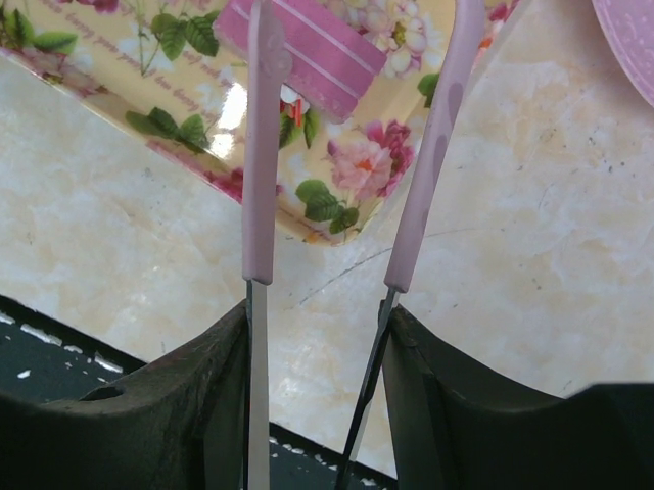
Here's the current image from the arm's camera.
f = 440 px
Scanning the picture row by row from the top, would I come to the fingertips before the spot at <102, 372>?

yes

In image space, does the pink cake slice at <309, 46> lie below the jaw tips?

no

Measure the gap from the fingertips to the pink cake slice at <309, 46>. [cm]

10.6

